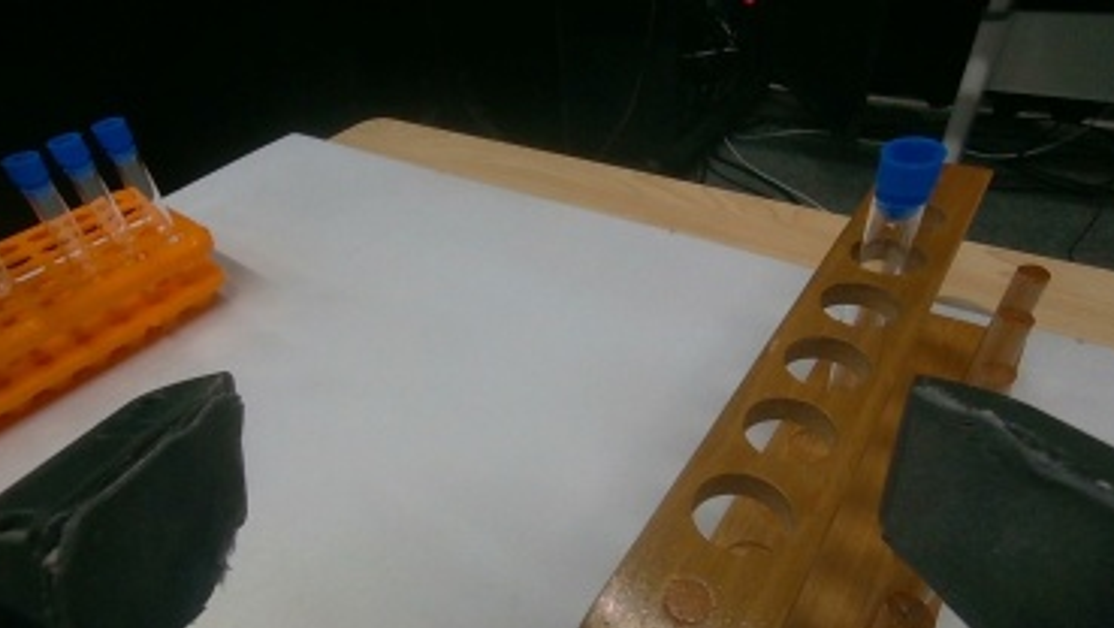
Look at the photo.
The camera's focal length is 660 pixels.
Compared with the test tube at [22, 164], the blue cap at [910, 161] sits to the right in the photo.
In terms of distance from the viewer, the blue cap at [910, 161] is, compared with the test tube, closer.
